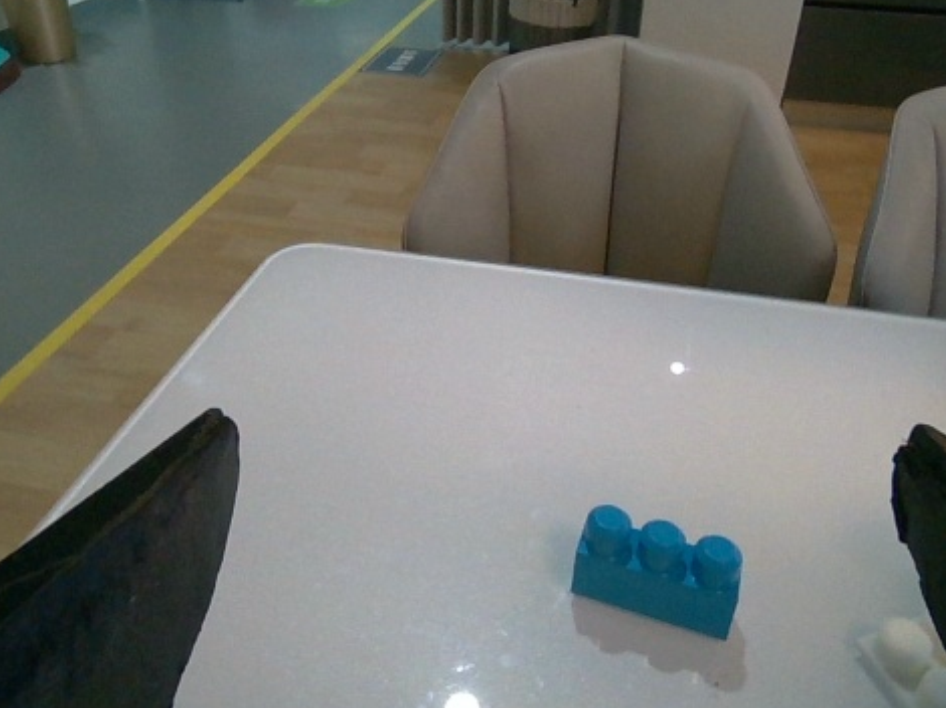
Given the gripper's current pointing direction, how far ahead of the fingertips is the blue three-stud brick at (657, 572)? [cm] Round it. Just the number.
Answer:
23
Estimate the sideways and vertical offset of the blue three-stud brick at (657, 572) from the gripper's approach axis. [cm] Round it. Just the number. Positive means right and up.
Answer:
+9, -30
